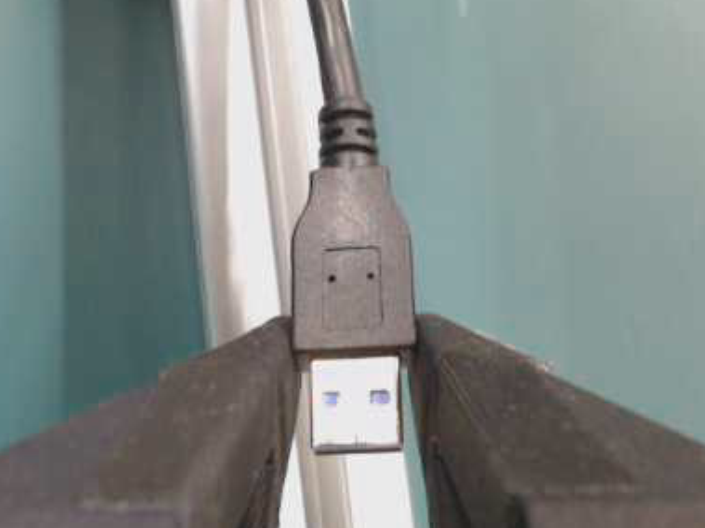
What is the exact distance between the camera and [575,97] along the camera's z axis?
0.24 m

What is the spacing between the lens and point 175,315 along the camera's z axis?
21.8 centimetres

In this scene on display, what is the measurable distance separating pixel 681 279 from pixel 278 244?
89 millimetres

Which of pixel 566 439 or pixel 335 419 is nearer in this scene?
pixel 566 439

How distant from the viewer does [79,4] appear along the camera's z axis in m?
0.23

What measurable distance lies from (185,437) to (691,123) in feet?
0.54

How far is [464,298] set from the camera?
0.749 ft

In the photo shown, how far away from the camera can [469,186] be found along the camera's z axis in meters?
0.23

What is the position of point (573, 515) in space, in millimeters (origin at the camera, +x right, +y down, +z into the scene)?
(17, 20, 93)

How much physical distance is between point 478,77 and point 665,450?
0.14 m

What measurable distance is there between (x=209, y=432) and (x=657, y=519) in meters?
0.04

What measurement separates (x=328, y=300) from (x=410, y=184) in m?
0.09

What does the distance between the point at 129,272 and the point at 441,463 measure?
98 mm

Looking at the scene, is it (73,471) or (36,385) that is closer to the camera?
(73,471)

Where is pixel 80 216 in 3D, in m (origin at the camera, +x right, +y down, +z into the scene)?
(-0.050, -0.009, 0.219)

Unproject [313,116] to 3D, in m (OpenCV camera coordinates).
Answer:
(-0.007, -0.025, 0.198)

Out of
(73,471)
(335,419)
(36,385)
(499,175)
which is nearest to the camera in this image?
(73,471)

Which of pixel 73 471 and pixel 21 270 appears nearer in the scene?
pixel 73 471

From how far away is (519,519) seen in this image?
9.8 cm

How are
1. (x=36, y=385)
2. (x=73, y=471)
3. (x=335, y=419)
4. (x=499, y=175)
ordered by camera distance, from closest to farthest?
1. (x=73, y=471)
2. (x=335, y=419)
3. (x=36, y=385)
4. (x=499, y=175)

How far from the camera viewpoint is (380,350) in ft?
0.46

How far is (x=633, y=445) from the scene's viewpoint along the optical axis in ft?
0.36

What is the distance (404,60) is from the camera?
0.24 meters
